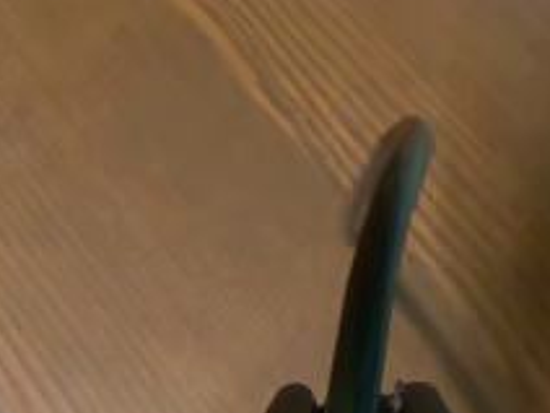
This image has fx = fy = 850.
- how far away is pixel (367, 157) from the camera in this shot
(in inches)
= 17.7
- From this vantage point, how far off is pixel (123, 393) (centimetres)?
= 40.8
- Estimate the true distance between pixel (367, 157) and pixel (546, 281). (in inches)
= 4.5
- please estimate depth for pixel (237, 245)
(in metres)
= 0.431
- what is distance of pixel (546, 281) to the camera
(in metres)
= 0.430
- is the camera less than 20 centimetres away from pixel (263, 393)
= Nope.
